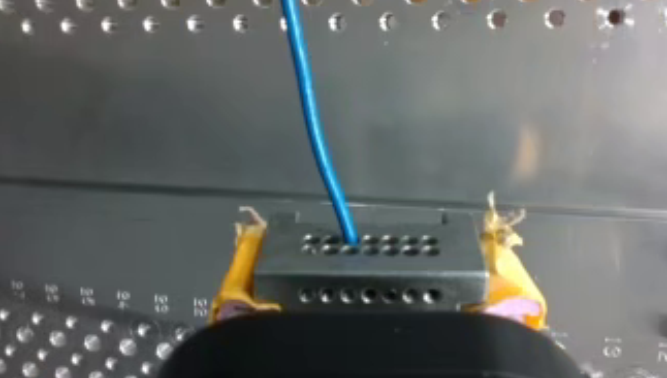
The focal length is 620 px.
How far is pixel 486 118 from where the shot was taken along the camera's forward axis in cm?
23.1

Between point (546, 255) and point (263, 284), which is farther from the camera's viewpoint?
point (546, 255)

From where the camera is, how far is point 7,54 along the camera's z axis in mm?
286

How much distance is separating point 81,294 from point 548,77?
235mm

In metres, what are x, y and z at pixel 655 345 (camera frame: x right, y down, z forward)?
(0.124, 0.061, 0.232)

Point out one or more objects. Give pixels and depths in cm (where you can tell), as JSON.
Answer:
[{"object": "grey connector", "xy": [366, 279], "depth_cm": 11.7}, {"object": "blue cable", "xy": [306, 91]}]

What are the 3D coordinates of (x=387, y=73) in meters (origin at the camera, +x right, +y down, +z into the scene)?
(0.021, -0.044, 0.238)

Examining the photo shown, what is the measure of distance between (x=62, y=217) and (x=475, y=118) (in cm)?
19.6

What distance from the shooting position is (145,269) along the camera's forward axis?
0.292 meters

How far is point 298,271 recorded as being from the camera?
119mm

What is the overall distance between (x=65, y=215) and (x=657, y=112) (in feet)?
0.842

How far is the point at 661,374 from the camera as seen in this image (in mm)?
233

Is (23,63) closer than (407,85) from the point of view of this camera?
No

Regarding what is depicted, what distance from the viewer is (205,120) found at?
0.265 m

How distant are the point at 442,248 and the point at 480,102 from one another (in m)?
0.121

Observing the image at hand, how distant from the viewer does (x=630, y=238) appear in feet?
0.740

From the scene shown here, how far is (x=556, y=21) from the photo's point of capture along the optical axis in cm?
21.8

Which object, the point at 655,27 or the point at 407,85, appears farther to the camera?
the point at 407,85
